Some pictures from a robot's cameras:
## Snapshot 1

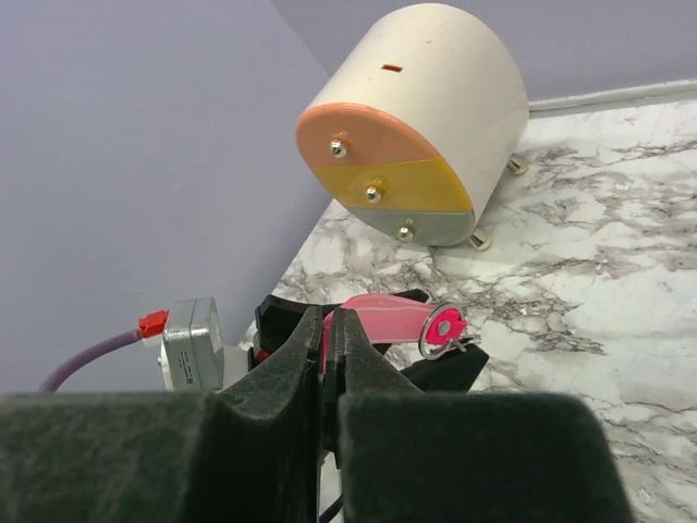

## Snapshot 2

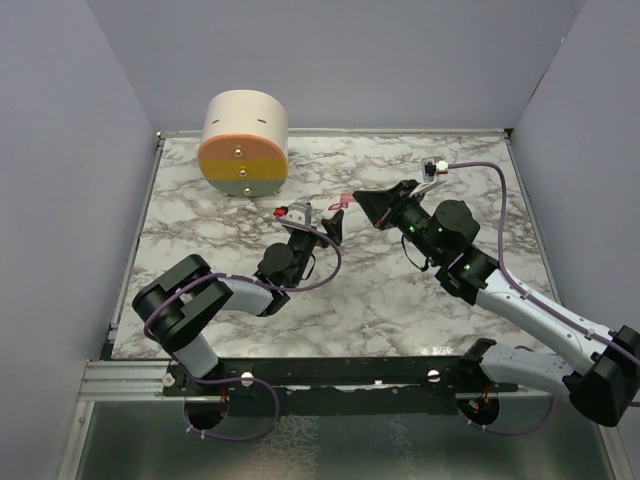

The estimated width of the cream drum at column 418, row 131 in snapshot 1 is 0.22 m.
